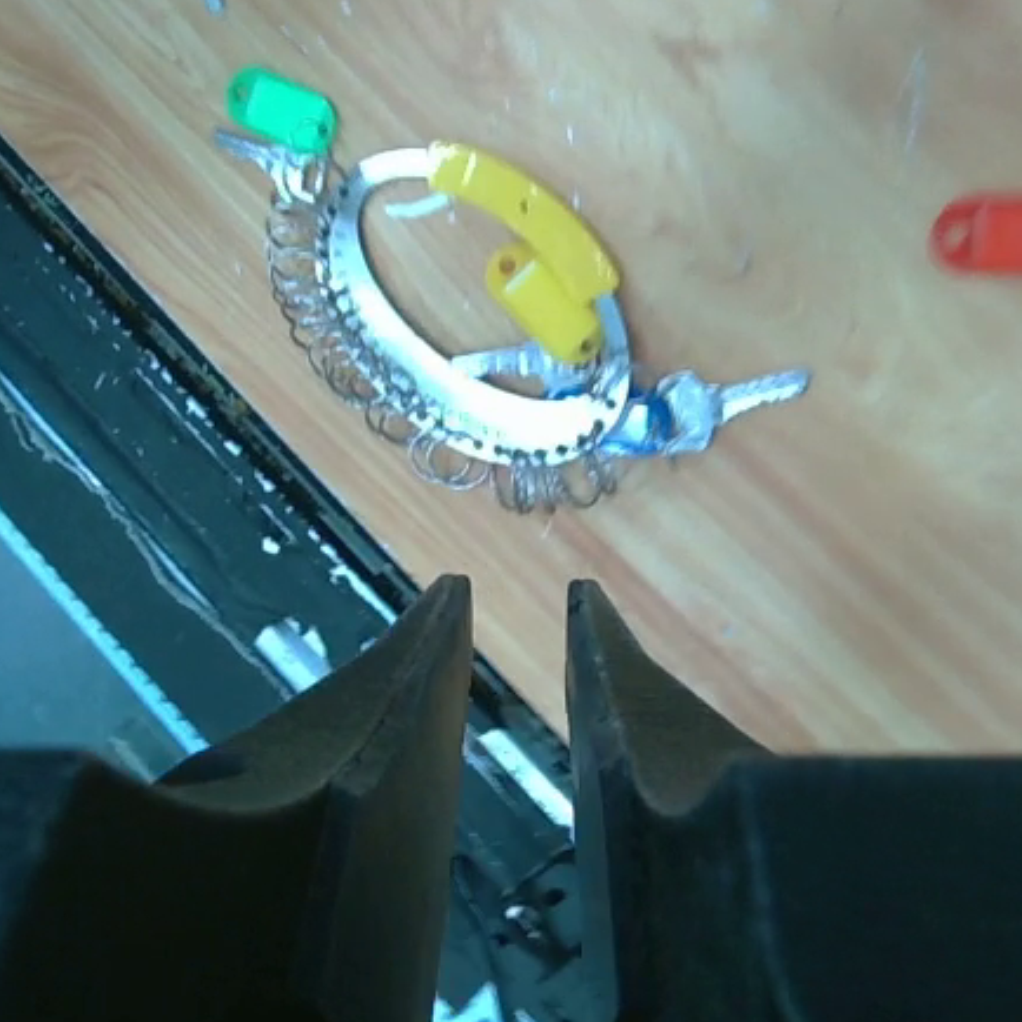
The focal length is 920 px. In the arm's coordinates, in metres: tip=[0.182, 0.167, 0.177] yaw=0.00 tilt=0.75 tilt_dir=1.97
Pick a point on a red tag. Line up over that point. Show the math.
Red tag: at (1004, 234)
Going straight down, the gripper lands at: (708, 453)
Gap right in the picture ≈ 0.084 m
Gap up in the picture ≈ 0.069 m
Picture right, in the arm's axes = (cos(yaw), sin(yaw)) = (cos(0.00), sin(0.00)) = (1.000, 0.000)
Picture up, in the arm's axes = (-sin(yaw), cos(yaw)) = (0.000, 1.000)
Move = gap right * picture right + gap up * picture up = 0.084 * (1.000, 0.000) + 0.069 * (0.000, 1.000) = (0.084, 0.069) m
New position = tip + move = (0.182, 0.167) + (0.084, 0.069) = (0.266, 0.236) m
Length of the move = sqrt(0.084^2 + 0.069^2) = 0.109 m
Lined up already (within 0.02 m)? 0.109 >= 0.02, so no
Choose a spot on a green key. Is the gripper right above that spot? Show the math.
Green key: at (276, 109)
Going straight down, the gripper lands at: (708, 453)
Gap right in the picture ≈ -0.159 m
Gap up in the picture ≈ 0.119 m
Picture right, in the arm's axes = (cos(yaw), sin(yaw)) = (cos(0.00), sin(0.00)) = (1.000, 0.000)
Picture up, in the arm's axes = (-sin(yaw), cos(yaw)) = (0.000, 1.000)
Move = gap right * picture right + gap up * picture up = -0.159 * (1.000, 0.000) + 0.119 * (0.000, 1.000) = (-0.159, 0.119) m
New position = tip + move = (0.182, 0.167) + (-0.159, 0.119) = (0.023, 0.286) m
Length of the move = sqrt((-0.159)^2 + 0.119^2) = 0.199 m
Lined up (within 0.02 m)? 0.199 >= 0.02, so no
